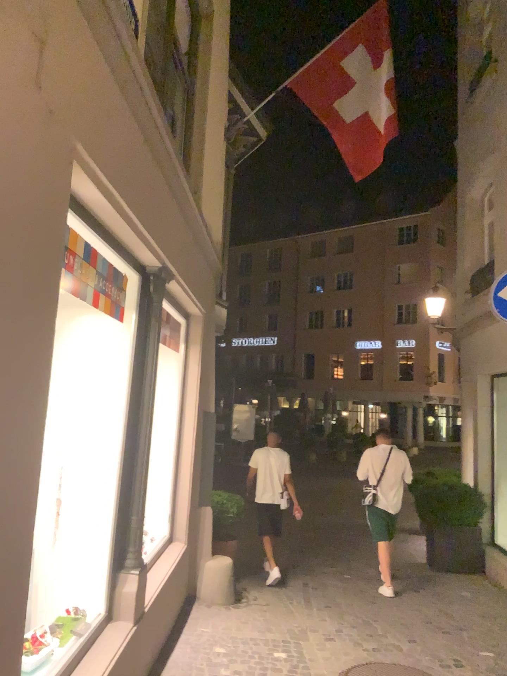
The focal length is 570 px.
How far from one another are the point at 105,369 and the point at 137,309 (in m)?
0.46

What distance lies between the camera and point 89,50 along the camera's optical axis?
2.08 meters

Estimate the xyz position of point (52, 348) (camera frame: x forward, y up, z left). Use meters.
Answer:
(3.65, -0.12, 1.29)

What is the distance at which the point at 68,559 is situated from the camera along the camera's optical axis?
11.5 feet

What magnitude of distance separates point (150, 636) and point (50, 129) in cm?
349

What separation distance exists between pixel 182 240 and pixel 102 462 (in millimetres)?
1684

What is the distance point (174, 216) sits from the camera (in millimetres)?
3801

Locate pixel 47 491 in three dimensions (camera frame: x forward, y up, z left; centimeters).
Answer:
(353, -100, 128)

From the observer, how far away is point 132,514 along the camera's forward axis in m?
3.66

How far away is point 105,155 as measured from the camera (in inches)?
96.0

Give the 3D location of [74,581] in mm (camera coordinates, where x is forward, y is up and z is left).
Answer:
(3484, -1543, 1101)

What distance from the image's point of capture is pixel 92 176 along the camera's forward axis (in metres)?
2.29

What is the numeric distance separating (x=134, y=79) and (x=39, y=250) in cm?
121

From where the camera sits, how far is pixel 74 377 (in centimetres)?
364

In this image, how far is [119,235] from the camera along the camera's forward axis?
9.79 feet

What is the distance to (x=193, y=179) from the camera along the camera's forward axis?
4379 millimetres
